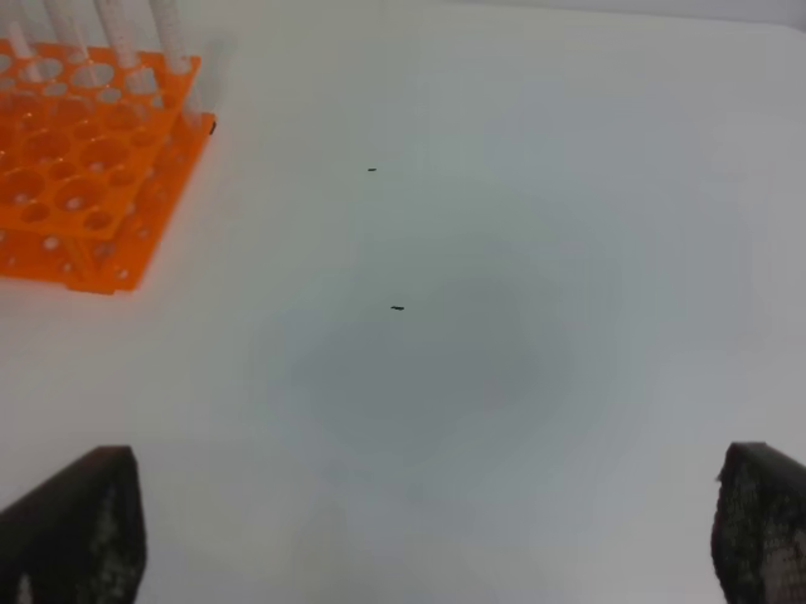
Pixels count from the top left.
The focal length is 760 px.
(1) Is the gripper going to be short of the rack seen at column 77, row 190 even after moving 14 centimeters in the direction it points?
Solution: Yes
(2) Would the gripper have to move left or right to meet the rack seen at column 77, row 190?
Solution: left
